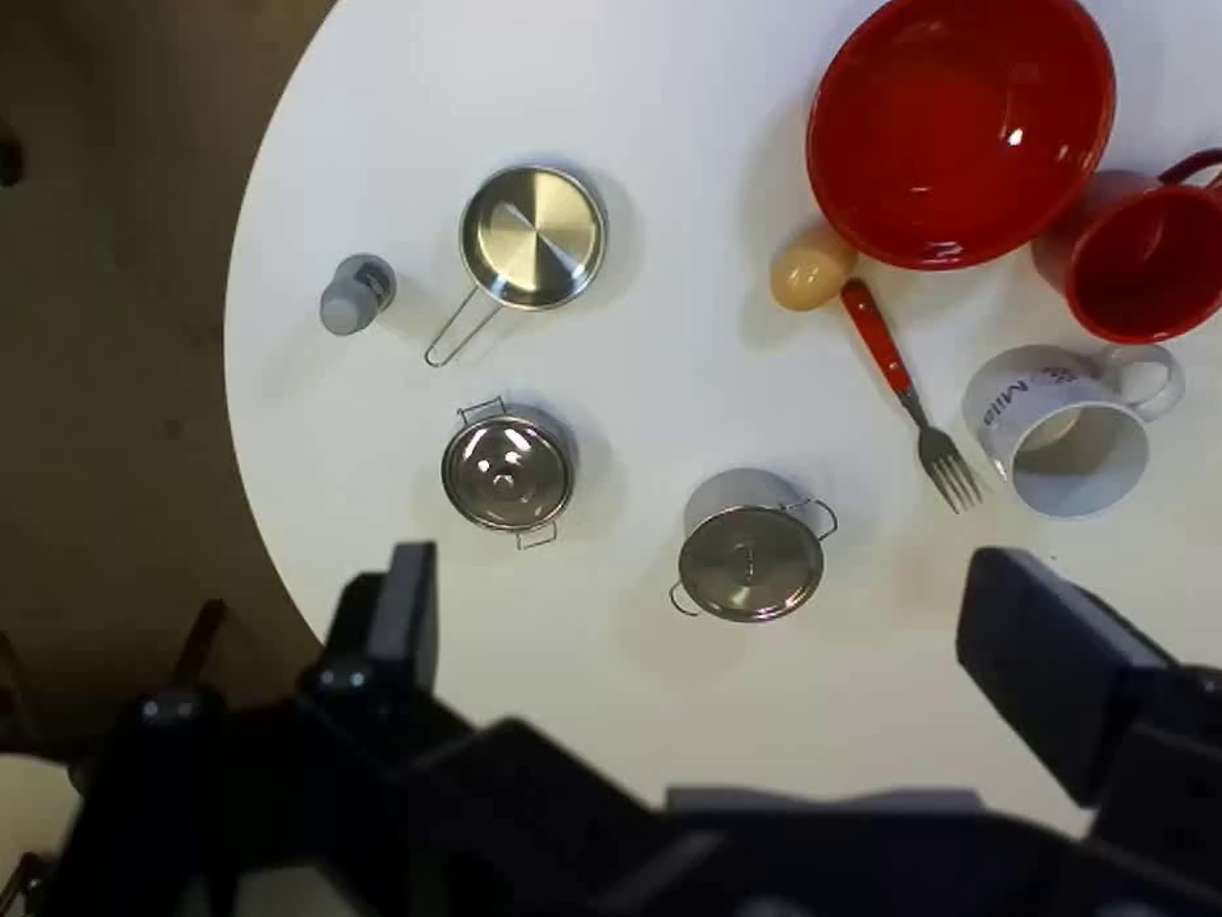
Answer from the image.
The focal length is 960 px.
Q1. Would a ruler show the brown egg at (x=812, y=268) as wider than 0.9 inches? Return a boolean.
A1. True

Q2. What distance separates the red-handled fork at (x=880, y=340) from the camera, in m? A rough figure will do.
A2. 0.62 metres

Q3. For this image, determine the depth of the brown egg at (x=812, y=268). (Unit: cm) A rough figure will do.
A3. 59 centimetres

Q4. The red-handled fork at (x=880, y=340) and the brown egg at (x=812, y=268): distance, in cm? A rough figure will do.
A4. 8 centimetres

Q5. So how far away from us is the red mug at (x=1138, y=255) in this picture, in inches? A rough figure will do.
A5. 23 inches

